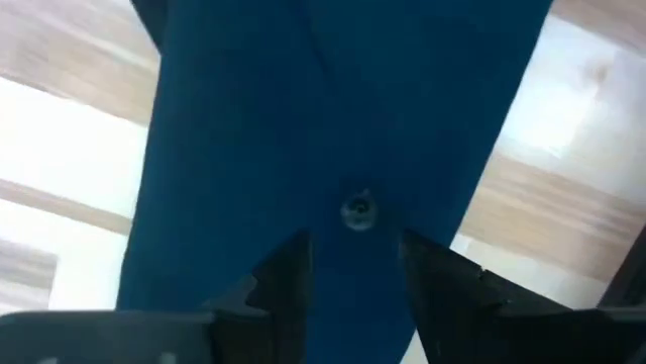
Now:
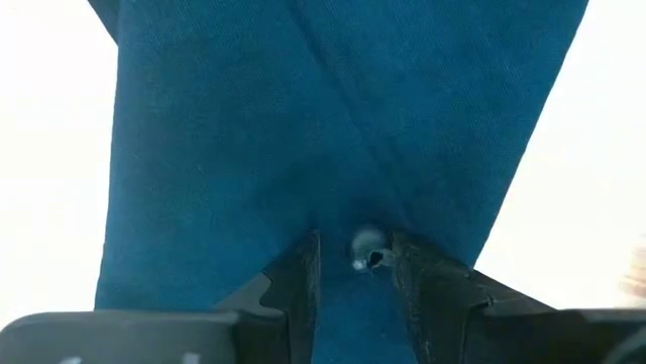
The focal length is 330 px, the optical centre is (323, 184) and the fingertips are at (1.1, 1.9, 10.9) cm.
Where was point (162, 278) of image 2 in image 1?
[182, 259]
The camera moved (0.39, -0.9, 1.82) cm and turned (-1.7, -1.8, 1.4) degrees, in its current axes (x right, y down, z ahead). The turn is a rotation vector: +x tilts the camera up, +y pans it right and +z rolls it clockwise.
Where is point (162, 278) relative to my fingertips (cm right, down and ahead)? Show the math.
Match in image 1: (182, 259)
Lens distortion: small
Without the rotation = (182, 259) rotated by (1.7, 1.8, -1.4) degrees = (197, 251)
Disparity in x = 197 - 162 = 35 px
Pixels from centre = 197 - 323 = -126 px
Depth = (focal length × move right - pixels from centre × move ahead) / disparity = (330 × 0.39 - (-126) × 1.82) / 35 = (128.7 - (-229.32)) / 35 = 358.02 / 35 = 10.2 cm
Right of the camera = (x - centre x) × depth / focal length = (162 - 323) × 10.2 / 330 = -5.0 cm
Down from the camera = (y - centre y) × depth / focal length = (278 - 184) × 10.2 / 330 = 2.9 cm
From the fingertips = (right, down, depth) - fingertips = (-5.0, 2.9, 10.2) - (1.1, 1.9, 10.9) = (-6.1, 1.0, -0.7) cm
Is that point where the fingertips would close? no
